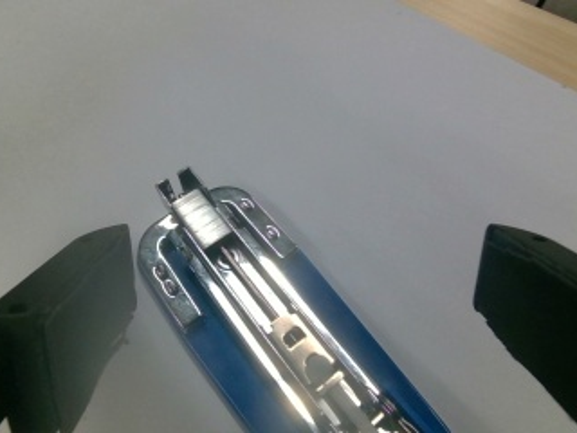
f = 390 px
The camera sees the stapler near (285, 332) at a depth of 12cm.
As the crow flies, the stapler near (285, 332) to the surface at (412, 379) is 5cm.
The distance between the camera and the surface at (471, 138) comes out to 20cm.
In camera coordinates, the surface at (186, 215) has a depth of 14cm.
The surface at (246, 213) sits 16cm from the camera.
Measured from the camera, the surface at (383, 55) is 24cm away.
From the look of it, the surface at (412, 379) is 14cm from the camera.
Depth-wise, of the surface at (413, 300) and the surface at (543, 253), the nearer is the surface at (543, 253).
